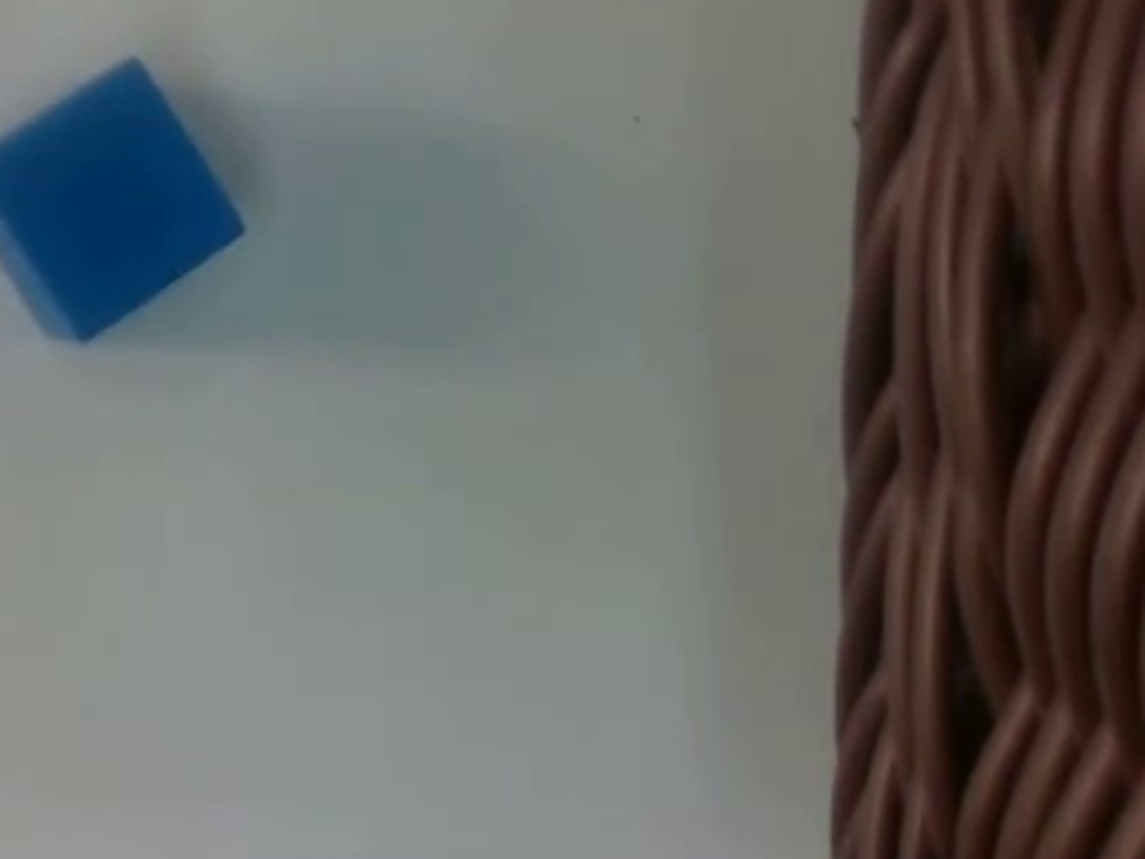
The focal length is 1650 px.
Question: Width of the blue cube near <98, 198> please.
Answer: It's about 3.5 cm across.

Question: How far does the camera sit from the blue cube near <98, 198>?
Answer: Roughly 24.3 cm from the viewpoint.

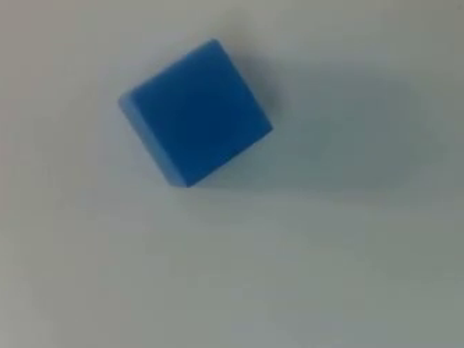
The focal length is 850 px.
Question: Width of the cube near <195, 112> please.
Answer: It's about 3.4 cm across.

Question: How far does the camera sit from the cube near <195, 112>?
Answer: Roughly 24.2 cm from the viewpoint.

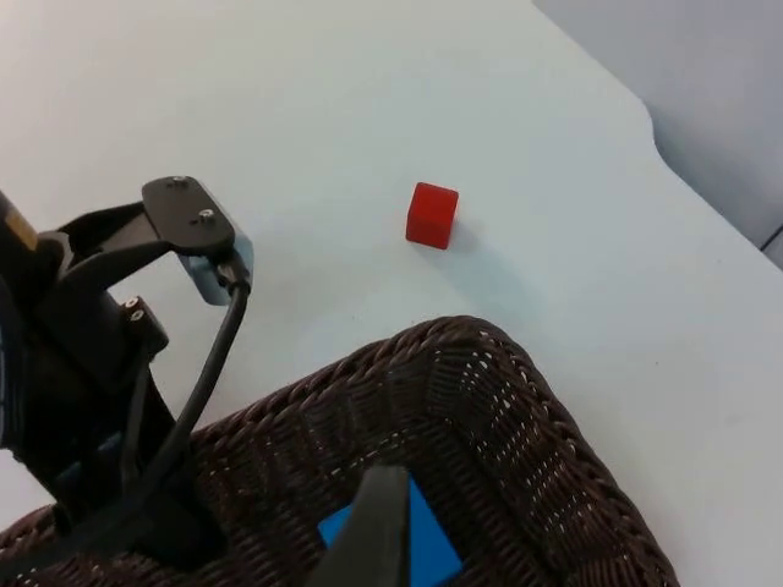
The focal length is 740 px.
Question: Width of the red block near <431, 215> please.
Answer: It's about 2.9 cm across.

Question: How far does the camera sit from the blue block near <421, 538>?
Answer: Roughly 34.2 cm from the viewpoint.

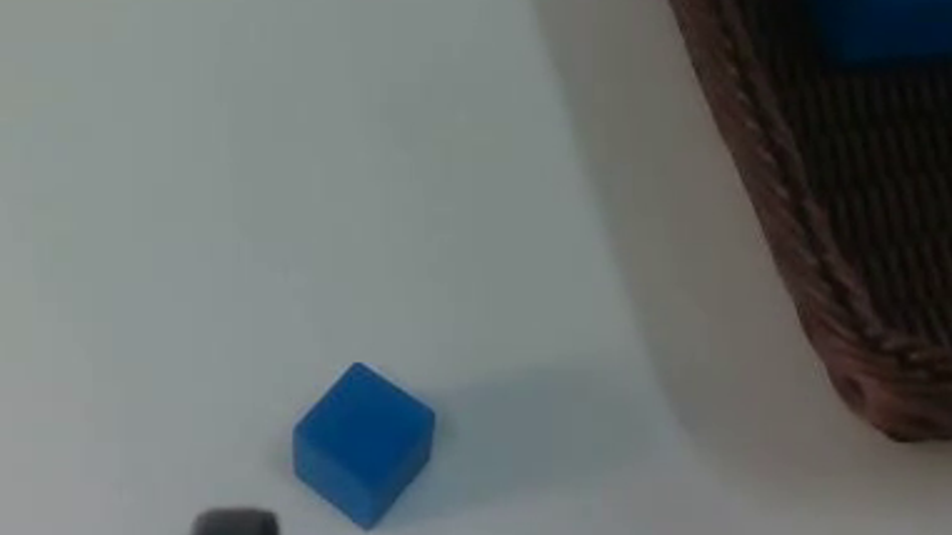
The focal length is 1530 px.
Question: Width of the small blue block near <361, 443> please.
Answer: It's about 3.4 cm across.

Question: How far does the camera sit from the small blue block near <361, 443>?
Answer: Roughly 41.7 cm from the viewpoint.

